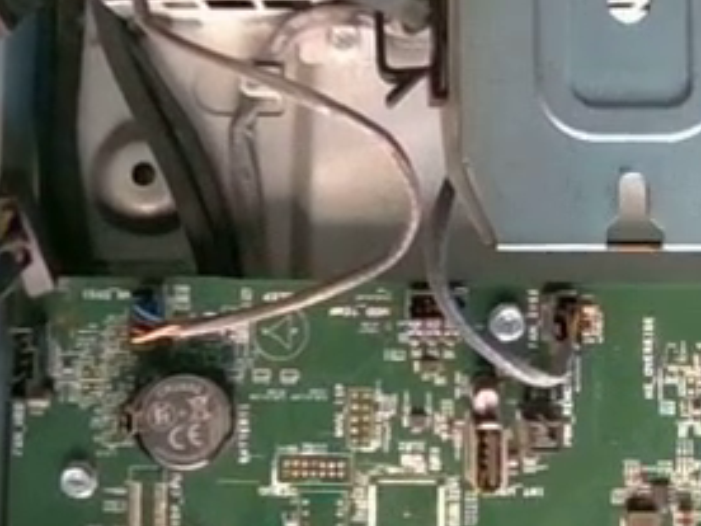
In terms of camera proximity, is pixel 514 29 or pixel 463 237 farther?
pixel 463 237

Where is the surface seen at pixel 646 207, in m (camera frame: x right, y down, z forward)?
(0.042, -0.008, 0.142)

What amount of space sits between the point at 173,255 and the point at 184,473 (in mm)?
51

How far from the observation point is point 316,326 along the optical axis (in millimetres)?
226

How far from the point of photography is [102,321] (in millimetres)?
228

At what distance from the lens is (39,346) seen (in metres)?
0.226

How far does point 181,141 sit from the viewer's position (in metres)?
0.238

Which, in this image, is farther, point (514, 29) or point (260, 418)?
point (260, 418)

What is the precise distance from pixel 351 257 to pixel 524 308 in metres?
0.043

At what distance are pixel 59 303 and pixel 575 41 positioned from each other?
5.38 inches

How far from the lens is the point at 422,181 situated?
0.785ft

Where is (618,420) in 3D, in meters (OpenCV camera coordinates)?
(0.059, 0.034, 0.225)

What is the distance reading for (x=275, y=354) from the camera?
0.227m

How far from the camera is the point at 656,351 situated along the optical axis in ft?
0.738

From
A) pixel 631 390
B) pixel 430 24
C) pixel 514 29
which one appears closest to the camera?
pixel 514 29

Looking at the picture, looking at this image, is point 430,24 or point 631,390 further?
point 631,390

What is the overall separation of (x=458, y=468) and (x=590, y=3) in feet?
0.390

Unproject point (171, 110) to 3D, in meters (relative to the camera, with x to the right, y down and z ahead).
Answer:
(-0.043, -0.037, 0.239)

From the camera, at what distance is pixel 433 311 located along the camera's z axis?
220 millimetres

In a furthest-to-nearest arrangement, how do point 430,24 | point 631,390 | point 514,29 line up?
1. point 631,390
2. point 430,24
3. point 514,29

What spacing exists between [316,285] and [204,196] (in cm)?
4.5

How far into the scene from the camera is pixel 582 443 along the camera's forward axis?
0.226 meters

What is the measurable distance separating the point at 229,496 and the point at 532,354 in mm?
74
